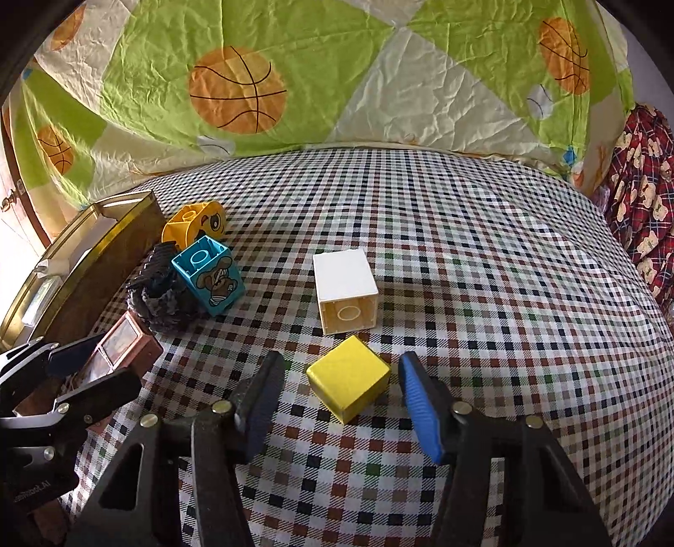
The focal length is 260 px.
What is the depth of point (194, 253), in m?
0.153
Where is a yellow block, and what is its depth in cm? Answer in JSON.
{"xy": [347, 378], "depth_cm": 10.4}
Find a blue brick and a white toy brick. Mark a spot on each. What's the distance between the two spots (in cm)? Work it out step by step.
Blue brick: at (207, 266), depth ≈ 13.8 cm
White toy brick: at (347, 293), depth ≈ 13.2 cm
Gap in the image plane ≈ 8.4 cm
Depth gap = 13.8 − 13.2 = 0.6 cm
Straight-line distance = √(gap in the image plane² + depth gap²) = √(8.4² + 0.6²) = 8.4 cm
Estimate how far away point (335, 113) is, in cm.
31.4
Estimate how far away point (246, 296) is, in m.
0.175
